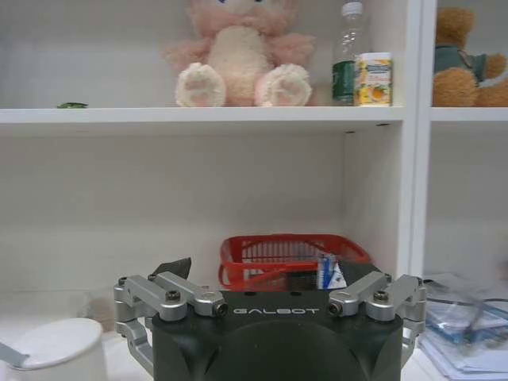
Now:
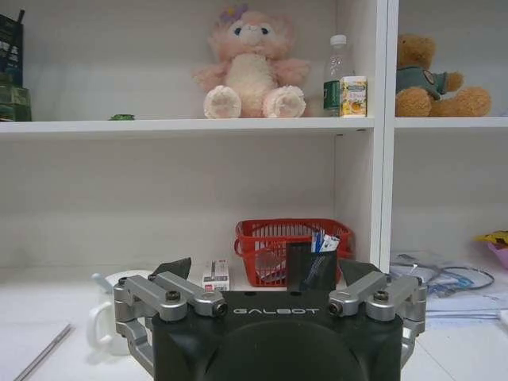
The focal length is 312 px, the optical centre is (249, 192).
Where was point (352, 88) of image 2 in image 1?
[372, 69]
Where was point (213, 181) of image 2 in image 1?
[194, 188]
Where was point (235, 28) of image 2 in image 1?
out of view
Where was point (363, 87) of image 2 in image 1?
[388, 68]
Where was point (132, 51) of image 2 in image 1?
[94, 26]
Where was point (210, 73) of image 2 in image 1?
[187, 50]
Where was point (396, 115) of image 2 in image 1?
[432, 104]
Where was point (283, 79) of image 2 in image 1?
[281, 60]
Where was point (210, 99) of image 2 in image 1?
[183, 81]
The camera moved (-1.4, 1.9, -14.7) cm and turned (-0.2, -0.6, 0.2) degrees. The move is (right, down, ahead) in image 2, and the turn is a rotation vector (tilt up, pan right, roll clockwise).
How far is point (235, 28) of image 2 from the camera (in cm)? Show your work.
Same point in image 1: out of view, so can't triangulate
Estimated depth ≈ 65.8 cm
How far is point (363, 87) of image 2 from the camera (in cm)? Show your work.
Same point in image 1: (388, 68)
Lens distortion: small
Corrected for the turn = (388, 68) rotated by (0.2, 0.6, -0.2) degrees = (392, 66)
Shift in x = 392 - 363 = 29 px
Pixels from centre = 392 - 249 = 143 px
Depth = (focal length * move right - pixels from centre * move ahead) / shift = (312 * (-1.4) - 143 * (-14.7)) / 29 = (-436.8 - (-2102.1)) / 29 = 1665.3 / 29 = 57.4 cm
